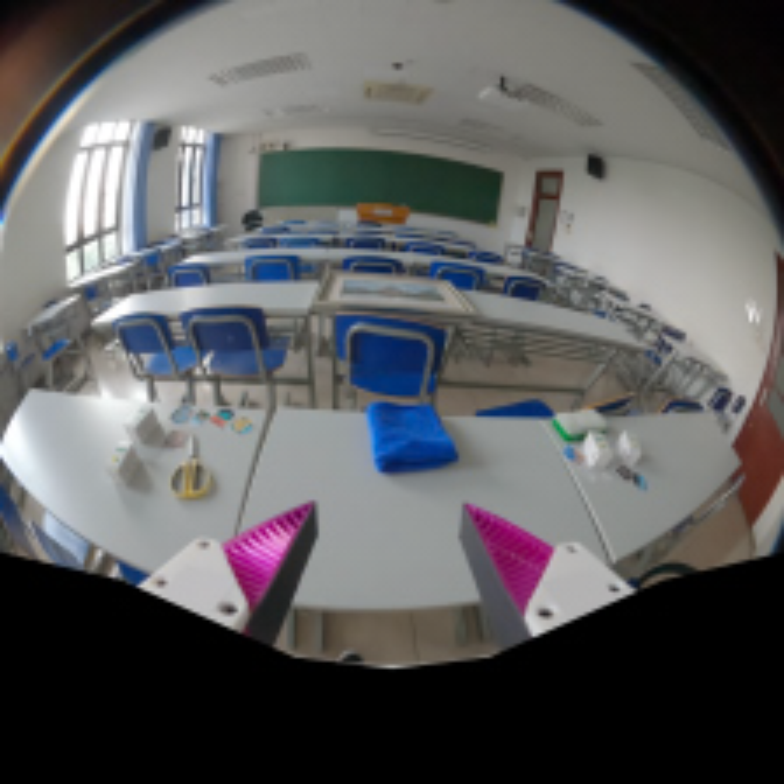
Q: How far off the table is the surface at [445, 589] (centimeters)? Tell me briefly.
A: Relative to the table, the height of the surface at [445, 589] is 0.0 centimeters.
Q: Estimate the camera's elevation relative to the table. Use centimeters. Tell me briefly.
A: The camera is 40.9 centimeters above the table.
